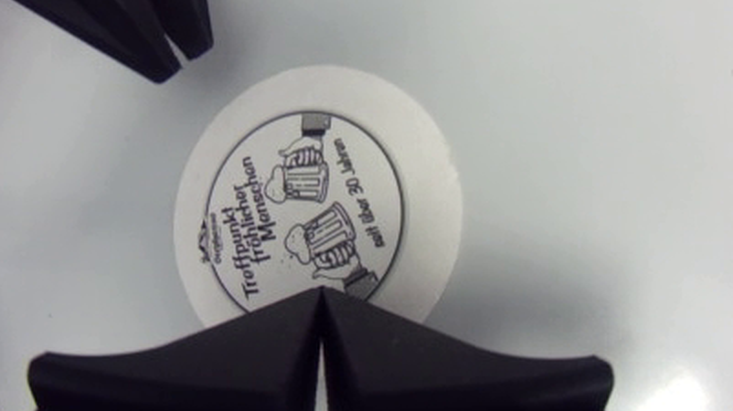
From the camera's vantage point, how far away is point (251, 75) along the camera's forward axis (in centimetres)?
14.4

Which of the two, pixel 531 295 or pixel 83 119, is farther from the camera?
pixel 83 119

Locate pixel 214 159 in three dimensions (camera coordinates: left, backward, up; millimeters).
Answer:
(54, -142, 16)

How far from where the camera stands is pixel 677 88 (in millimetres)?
98

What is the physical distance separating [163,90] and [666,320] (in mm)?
201

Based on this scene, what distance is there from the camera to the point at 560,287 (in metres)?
0.10

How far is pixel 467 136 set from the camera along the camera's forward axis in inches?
4.59

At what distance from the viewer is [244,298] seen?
128mm

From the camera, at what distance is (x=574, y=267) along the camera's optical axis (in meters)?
0.10

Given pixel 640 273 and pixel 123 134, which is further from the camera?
pixel 123 134

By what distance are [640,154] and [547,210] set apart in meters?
0.03

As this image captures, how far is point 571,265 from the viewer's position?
0.336 ft

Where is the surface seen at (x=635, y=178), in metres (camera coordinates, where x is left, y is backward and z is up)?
(-0.076, -0.100, 0.007)

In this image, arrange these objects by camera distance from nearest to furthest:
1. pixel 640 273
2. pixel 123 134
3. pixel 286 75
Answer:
pixel 640 273 < pixel 286 75 < pixel 123 134

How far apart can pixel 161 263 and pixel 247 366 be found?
3.78 inches

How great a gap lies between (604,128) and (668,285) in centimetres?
4.8

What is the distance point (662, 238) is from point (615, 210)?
0.02m

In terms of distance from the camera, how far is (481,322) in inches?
4.22

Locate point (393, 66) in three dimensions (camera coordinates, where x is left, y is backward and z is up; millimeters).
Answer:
(-9, -127, 44)

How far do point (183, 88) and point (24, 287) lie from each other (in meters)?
0.15

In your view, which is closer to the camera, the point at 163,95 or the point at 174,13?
the point at 174,13

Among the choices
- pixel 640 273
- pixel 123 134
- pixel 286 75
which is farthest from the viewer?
pixel 123 134

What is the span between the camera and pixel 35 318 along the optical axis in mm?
167
